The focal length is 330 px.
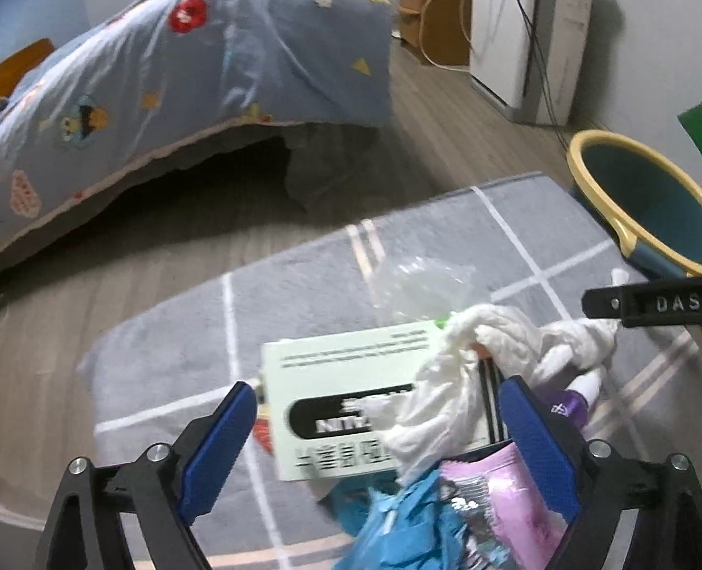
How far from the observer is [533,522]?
9.8cm

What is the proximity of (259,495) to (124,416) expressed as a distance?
0.446 feet

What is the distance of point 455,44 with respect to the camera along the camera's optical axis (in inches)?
43.79

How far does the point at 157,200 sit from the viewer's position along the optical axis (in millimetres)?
786

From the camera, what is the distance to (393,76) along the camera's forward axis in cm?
113.2

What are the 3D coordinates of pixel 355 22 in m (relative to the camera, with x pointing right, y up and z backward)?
(-0.004, 0.430, -0.406)

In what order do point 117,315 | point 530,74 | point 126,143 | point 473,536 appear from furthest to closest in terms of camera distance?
point 530,74
point 117,315
point 126,143
point 473,536

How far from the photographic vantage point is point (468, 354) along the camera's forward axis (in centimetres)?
13.5

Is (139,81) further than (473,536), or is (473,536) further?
(139,81)

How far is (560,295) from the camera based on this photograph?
0.218 m

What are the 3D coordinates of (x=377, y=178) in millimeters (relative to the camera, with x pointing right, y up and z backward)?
(57, 238, -700)

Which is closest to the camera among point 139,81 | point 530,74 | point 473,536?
point 473,536

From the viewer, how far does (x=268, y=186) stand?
2.404 ft

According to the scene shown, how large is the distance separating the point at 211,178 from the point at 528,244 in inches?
31.70

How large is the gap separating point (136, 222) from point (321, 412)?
87.0 cm

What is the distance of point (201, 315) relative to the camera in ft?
0.822

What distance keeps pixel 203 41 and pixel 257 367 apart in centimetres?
54.8

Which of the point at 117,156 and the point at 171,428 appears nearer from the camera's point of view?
the point at 171,428

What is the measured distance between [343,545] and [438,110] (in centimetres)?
107.4

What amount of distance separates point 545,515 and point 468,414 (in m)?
0.066

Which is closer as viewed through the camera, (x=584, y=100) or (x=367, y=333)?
(x=367, y=333)

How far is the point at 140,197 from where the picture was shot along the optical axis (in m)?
0.815

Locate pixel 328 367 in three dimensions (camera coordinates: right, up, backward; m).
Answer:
(-0.011, -0.040, -0.153)
